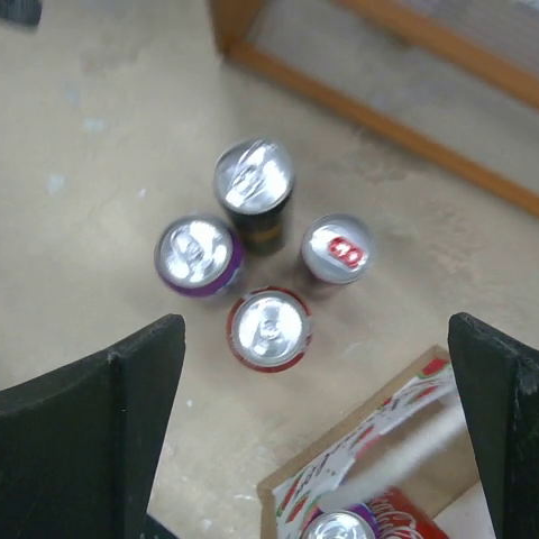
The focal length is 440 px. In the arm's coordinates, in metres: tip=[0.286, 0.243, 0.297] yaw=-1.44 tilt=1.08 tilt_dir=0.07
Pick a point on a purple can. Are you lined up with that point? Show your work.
Purple can: at (198, 252)
Spot straight below the gripper: (292, 340)
Error right in the image ≈ -0.069 m
Error up in the image ≈ 0.064 m
Image right, in the arm's axes = (cos(yaw), sin(yaw)) = (cos(-1.44), sin(-1.44)) = (0.130, -0.991)
Image up, in the arm's axes = (-sin(yaw), cos(yaw)) = (0.991, 0.130)
Move = error right × image right + error up × image up = -0.069 × (0.130, -0.991) + 0.064 × (0.991, 0.130) = (0.054, 0.077) m
New position = tip + move = (0.286, 0.243) + (0.054, 0.077) = (0.340, 0.320) m
Length of the move = √(0.054² + 0.077²) = 0.094 m
Lined up (within 0.02 m)? 0.094 ≥ 0.02, so no
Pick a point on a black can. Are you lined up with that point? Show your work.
Black can: at (253, 173)
Spot straight below the gripper: (292, 340)
Error right in the image ≈ -0.030 m
Error up in the image ≈ 0.112 m
Image right, in the arm's axes = (cos(yaw), sin(yaw)) = (cos(-1.44), sin(-1.44)) = (0.130, -0.991)
Image up, in the arm's axes = (-sin(yaw), cos(yaw)) = (0.991, 0.130)
Move = error right × image right + error up × image up = -0.030 × (0.130, -0.991) + 0.112 × (0.991, 0.130) = (0.107, 0.044) m
New position = tip + move = (0.286, 0.243) + (0.107, 0.044) = (0.393, 0.287) m
Length of the move = √(0.107² + 0.044²) = 0.116 m
Lined up (within 0.02 m)? 0.116 ≥ 0.02, so no
